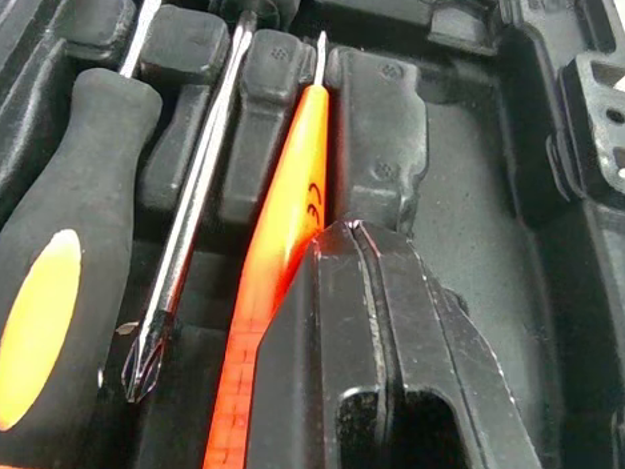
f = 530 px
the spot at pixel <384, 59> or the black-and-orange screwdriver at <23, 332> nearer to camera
The black-and-orange screwdriver at <23, 332>.
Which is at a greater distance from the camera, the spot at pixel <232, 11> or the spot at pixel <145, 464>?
The spot at pixel <232, 11>.
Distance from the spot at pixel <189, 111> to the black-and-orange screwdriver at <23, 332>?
0.054 m.
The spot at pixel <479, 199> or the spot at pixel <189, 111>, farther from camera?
The spot at pixel <479, 199>.
